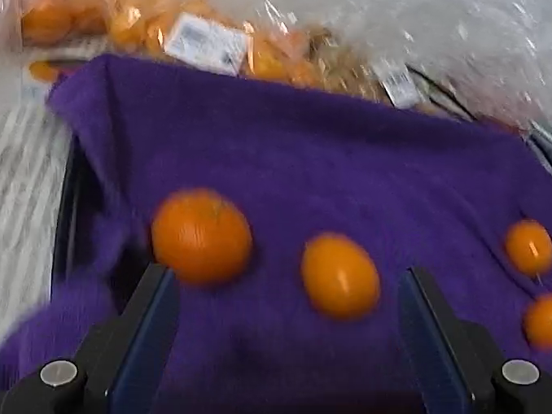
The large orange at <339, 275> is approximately 3.3 centimeters in width.
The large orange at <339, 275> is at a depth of 20.6 centimeters.
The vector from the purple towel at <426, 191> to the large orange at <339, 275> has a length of 14.9 centimeters.
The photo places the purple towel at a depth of 33.3 centimeters.
